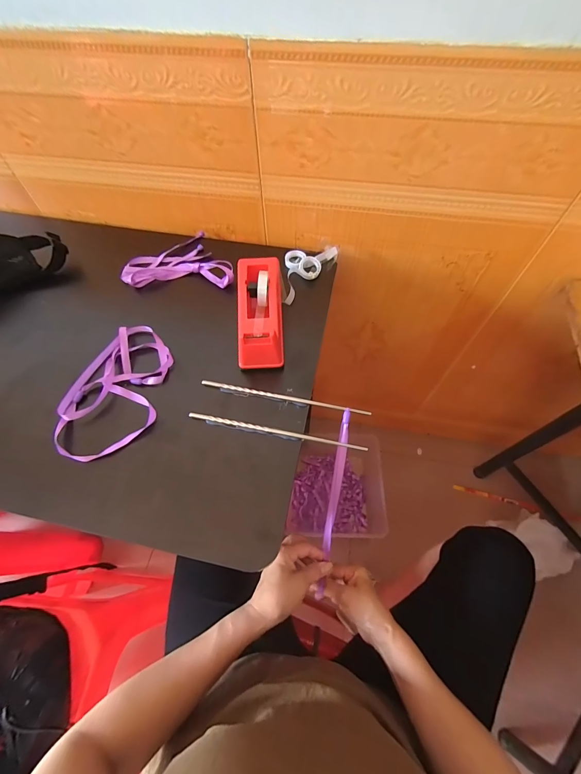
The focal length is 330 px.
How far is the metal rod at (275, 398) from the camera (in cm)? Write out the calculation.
Edge pixels: (200, 383), (371, 415)
Real size ≈ 23.0 cm
Size in pixels = √((371 - 200)² + (415 - 383)²) = 174 px
Distance from the camera = focal length · real size / size in pixels = 330 · 23.0 / 174 = 43.6 cm
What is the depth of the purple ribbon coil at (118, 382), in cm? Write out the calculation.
Edge pixels: (159, 337), (60, 455)
Real size ≈ 20.6 cm
Size in pixels = √((159 - 60)² + (455 - 337)²) = 154 px
Distance from the camera = focal length · real size / size in pixels = 330 · 20.6 / 154 = 44.1 cm
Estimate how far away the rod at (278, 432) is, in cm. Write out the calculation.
Edge pixels: (188, 416), (367, 450)
Real size ≈ 22.8 cm
Size in pixels = √((367 - 188)² + (450 - 416)²) = 182 px
Distance from the camera = focal length · real size / size in pixels = 330 · 22.8 / 182 = 41.3 cm
